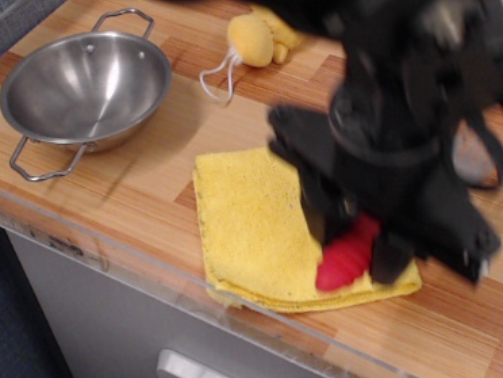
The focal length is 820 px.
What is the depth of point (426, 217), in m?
0.299
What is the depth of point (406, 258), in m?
0.312
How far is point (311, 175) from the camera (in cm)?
32.5
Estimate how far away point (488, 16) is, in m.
0.209
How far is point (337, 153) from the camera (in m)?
0.293
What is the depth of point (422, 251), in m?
0.308
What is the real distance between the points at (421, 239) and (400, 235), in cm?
0.9
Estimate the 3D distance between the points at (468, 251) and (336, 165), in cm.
5.7
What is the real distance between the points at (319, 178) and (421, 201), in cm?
4.3
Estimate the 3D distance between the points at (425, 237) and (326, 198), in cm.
4.2
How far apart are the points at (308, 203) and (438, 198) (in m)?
0.057
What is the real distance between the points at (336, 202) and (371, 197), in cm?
2.8
